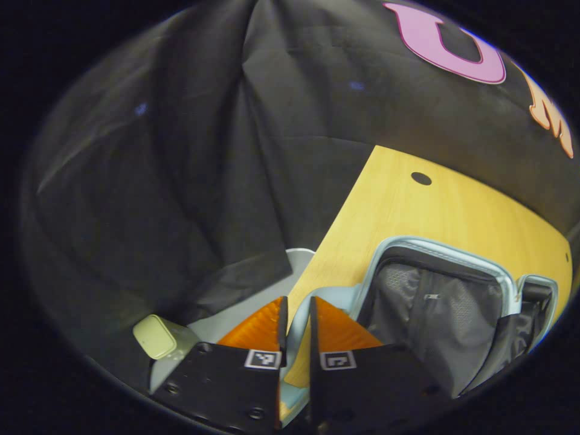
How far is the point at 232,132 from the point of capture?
0.481m

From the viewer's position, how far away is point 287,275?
0.880m

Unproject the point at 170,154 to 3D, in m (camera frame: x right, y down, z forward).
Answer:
(-0.295, -0.175, 0.386)

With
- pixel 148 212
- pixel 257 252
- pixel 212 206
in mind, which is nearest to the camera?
pixel 148 212

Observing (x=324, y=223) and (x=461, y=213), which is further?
(x=324, y=223)

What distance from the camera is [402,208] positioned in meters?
0.312

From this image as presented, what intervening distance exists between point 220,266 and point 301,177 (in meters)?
0.488

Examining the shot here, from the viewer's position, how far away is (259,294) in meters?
0.818

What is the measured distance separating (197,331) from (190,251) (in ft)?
1.534

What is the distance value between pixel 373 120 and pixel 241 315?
0.949 metres

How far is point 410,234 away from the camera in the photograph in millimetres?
269

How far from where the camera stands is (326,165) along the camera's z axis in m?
0.590

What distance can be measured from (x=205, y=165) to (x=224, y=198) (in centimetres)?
14.0

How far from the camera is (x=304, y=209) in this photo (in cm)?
77.7

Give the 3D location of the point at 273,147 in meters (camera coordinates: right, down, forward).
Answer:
(-0.053, -0.251, 0.577)

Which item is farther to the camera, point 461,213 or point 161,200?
point 161,200

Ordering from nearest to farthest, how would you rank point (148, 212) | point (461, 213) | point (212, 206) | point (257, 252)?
point (461, 213) < point (148, 212) < point (212, 206) < point (257, 252)

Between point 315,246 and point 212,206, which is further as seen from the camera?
point 315,246

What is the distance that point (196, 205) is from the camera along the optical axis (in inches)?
20.46

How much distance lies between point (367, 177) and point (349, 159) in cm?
19.0

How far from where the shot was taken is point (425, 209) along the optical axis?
0.304 metres

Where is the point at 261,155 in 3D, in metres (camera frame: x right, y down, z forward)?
(-0.093, -0.223, 0.581)

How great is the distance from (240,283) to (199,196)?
0.462 meters
